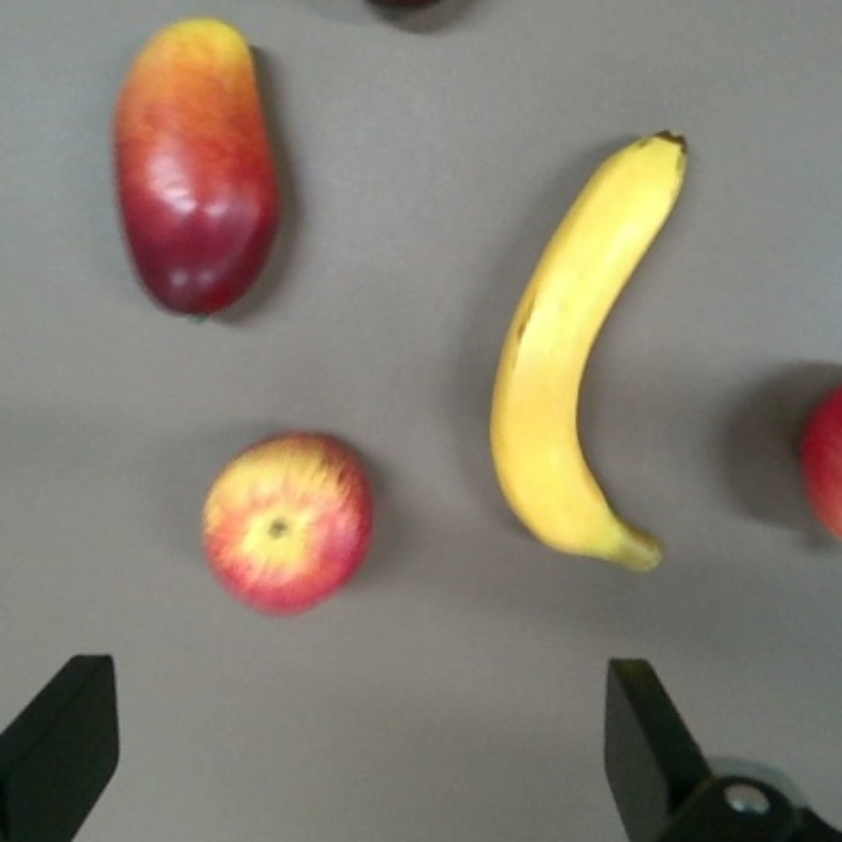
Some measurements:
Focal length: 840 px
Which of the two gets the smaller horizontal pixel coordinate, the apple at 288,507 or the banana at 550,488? The apple.
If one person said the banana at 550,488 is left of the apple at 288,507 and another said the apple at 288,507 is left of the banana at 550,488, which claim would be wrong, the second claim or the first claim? The first claim.
